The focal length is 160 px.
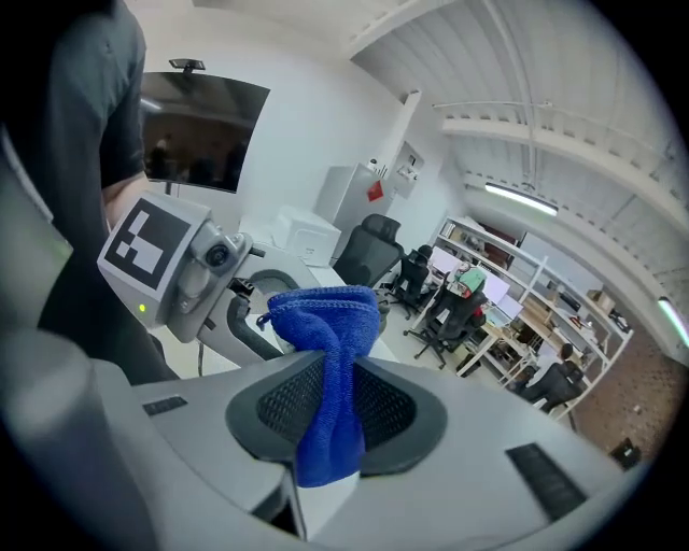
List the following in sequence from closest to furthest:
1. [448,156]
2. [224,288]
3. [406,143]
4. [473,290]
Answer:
1. [224,288]
2. [473,290]
3. [406,143]
4. [448,156]

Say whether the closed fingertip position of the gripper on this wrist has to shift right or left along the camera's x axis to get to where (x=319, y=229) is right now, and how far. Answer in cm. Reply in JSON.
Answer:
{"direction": "left", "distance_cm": 10.2}

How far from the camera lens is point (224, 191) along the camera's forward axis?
83.8 cm

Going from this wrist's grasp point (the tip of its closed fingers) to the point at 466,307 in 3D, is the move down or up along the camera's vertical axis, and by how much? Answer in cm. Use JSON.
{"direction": "down", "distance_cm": 28.6}

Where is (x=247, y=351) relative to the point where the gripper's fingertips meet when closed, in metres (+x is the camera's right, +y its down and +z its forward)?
(-0.066, 0.009, 0.005)

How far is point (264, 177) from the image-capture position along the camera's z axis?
4.325 feet

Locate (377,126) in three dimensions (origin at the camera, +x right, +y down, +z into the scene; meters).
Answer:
(0.430, -1.673, 1.457)

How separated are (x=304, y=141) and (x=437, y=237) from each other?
2.843 meters

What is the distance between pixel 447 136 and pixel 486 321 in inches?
97.42

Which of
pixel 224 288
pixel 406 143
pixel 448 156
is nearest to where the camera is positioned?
pixel 224 288

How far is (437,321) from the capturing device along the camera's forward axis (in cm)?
166.1

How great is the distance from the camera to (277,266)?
0.137 meters

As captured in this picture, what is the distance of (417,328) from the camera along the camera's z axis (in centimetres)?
216.0

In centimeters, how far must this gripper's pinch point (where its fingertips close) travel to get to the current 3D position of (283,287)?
7.7

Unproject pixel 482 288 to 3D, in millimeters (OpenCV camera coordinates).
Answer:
(1412, 158, 1297)

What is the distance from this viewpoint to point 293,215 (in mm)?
816

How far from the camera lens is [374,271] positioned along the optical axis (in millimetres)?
1204

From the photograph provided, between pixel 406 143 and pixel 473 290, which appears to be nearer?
pixel 473 290

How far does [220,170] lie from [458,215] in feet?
12.911

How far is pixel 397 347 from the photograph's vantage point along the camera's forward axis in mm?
1778

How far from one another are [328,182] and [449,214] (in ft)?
8.607

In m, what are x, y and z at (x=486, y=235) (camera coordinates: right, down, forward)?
(2.523, -0.653, 2.208)

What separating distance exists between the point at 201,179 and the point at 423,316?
269.7 centimetres

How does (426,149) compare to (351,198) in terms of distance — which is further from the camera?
(426,149)

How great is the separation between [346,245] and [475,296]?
132.1 cm

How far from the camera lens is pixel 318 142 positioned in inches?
53.03

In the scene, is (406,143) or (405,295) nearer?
(406,143)
